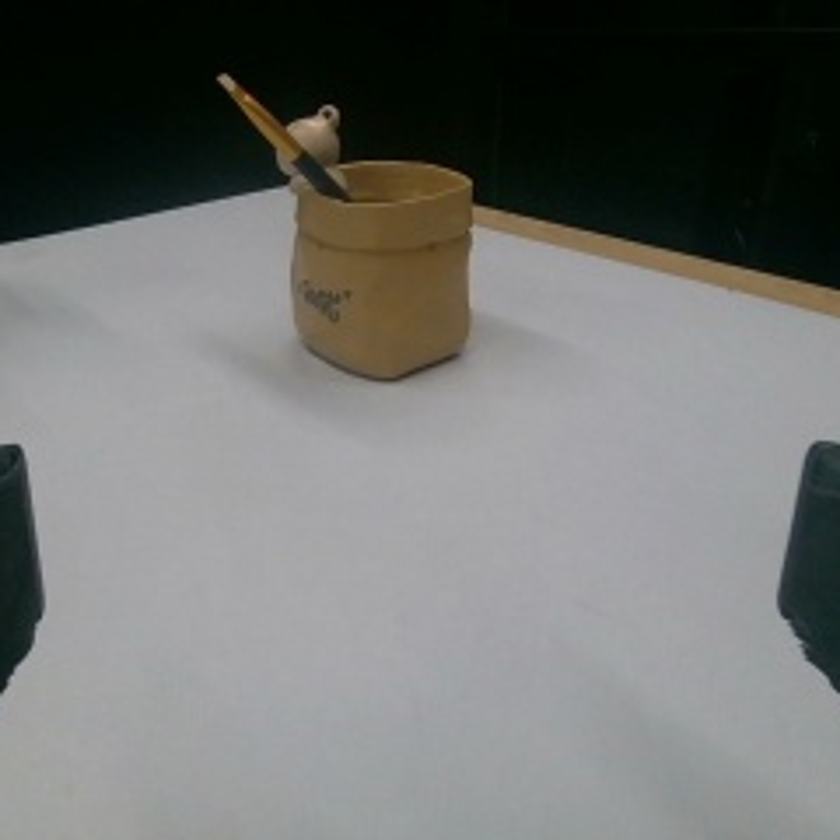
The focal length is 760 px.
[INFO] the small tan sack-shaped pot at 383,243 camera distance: 0.298 m
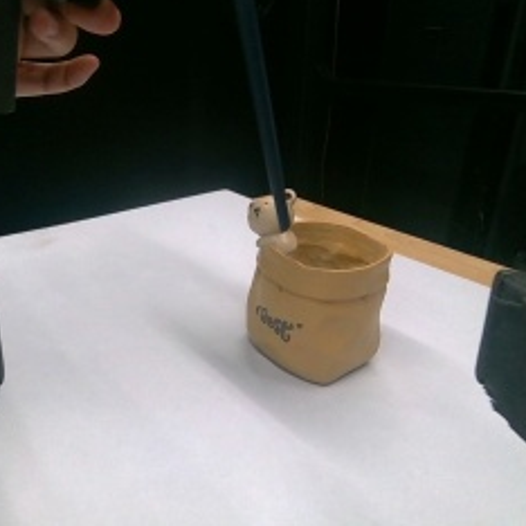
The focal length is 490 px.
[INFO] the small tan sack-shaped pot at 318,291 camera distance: 0.265 m
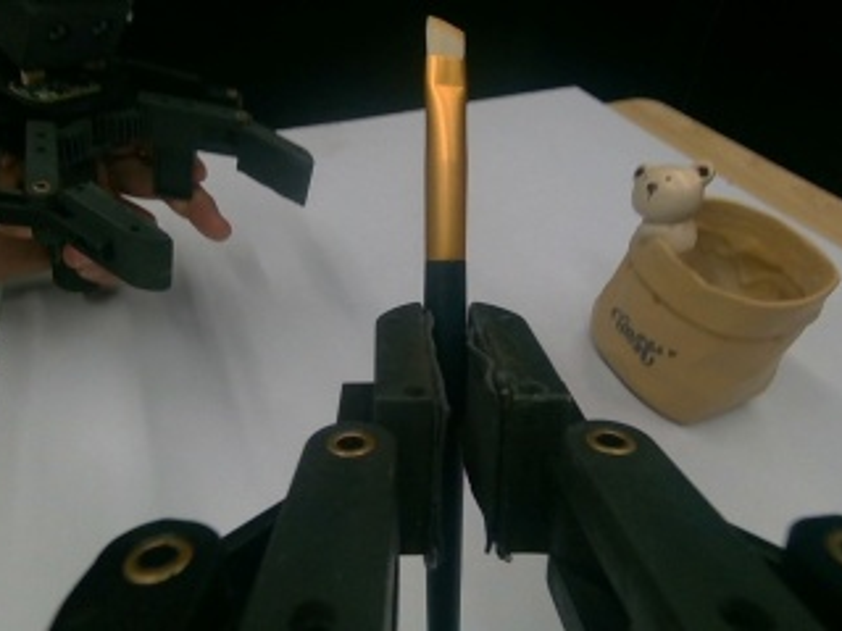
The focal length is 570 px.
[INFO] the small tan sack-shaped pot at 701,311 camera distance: 0.225 m
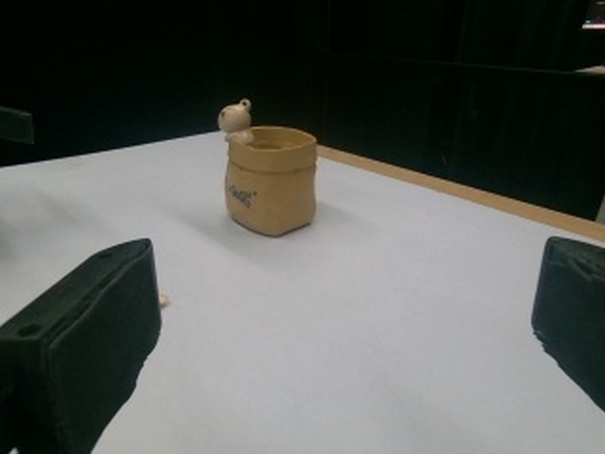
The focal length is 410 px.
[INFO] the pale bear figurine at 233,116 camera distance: 0.335 m
